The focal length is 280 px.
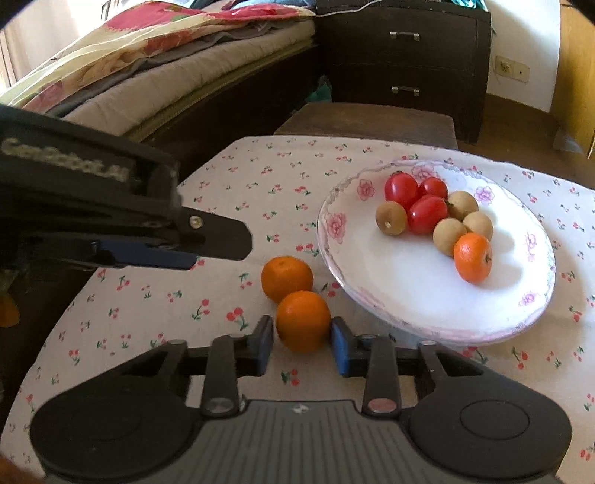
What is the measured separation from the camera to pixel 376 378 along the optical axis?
69 mm

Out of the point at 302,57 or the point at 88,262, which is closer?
the point at 88,262

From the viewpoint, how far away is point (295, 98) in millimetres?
645

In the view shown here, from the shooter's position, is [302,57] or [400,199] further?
[302,57]

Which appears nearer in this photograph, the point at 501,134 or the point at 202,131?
the point at 202,131

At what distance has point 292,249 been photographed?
220mm

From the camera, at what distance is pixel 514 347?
0.134 metres

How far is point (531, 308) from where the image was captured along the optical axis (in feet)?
0.398

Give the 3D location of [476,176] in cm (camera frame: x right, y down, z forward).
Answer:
(16.1, -7.5, 20.9)

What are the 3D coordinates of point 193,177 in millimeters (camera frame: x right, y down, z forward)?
(-136, -104, 324)

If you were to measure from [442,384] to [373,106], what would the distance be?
481 millimetres

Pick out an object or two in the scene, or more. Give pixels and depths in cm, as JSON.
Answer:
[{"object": "cloth", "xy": [231, 179], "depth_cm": 30.8}]

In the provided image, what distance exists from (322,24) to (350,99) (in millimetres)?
290

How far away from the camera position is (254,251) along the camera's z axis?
0.222 metres

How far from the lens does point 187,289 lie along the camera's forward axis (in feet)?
0.668

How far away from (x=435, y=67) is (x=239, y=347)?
0.930m

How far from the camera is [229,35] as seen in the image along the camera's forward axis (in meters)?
0.389

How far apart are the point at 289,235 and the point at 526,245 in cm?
19.8
